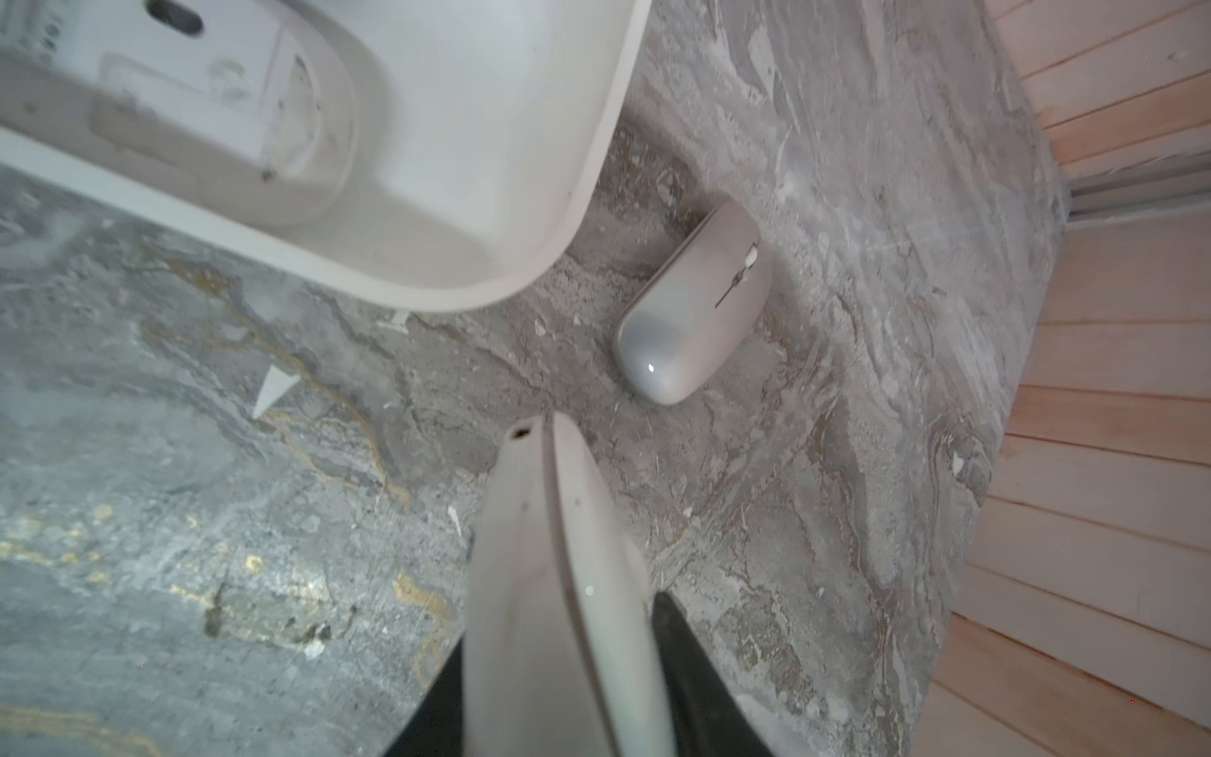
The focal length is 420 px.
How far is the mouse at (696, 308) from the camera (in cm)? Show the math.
Actual span ≈ 10.3 cm
Opposite edges: (630, 385), (759, 238)
Apparent span = √((759 - 630)² + (385 - 238)²) = 196 px
Depth = focal length · actual span / apparent span = 420 · 10.3 / 196 = 22.1 cm
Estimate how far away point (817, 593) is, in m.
0.304
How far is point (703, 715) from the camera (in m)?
0.060
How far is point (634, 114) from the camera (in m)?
0.213
